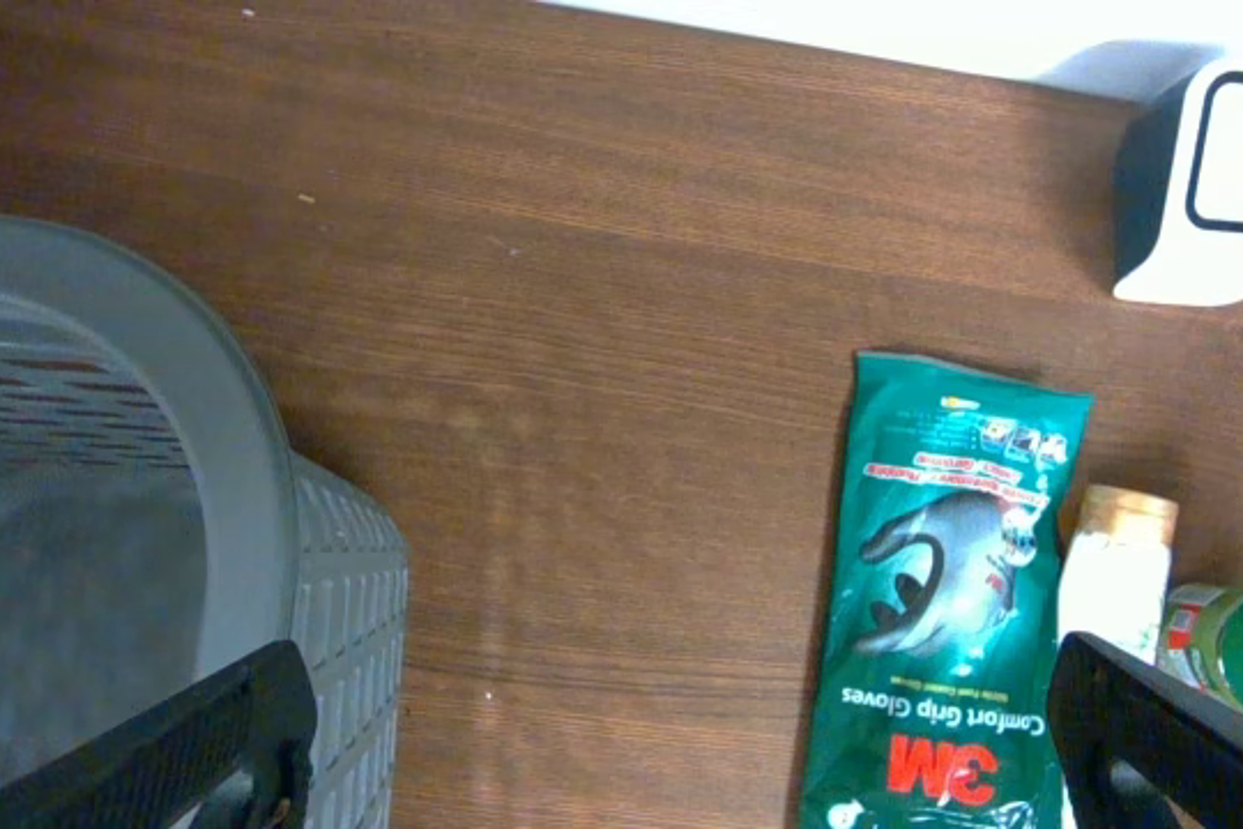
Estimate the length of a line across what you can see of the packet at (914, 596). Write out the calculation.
Physical span ≈ 12.7 cm
Opposite edges: (833, 589), (1056, 609)
Apparent span = √((1056 − 833)² + (609 − 589)²) = 224 px
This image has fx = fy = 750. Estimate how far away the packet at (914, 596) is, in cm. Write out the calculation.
Distance from the camera = focal length × physical span ÷ apparent span = 750 × 12.7 ÷ 224 = 42.5 cm
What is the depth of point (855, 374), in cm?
46.0
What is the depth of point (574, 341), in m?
0.449
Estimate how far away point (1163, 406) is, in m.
0.473
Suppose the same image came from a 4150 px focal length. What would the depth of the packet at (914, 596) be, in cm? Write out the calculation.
Distance from the camera = focal length × physical span ÷ apparent span = 4150 × 12.7 ÷ 224 = 235.3 cm
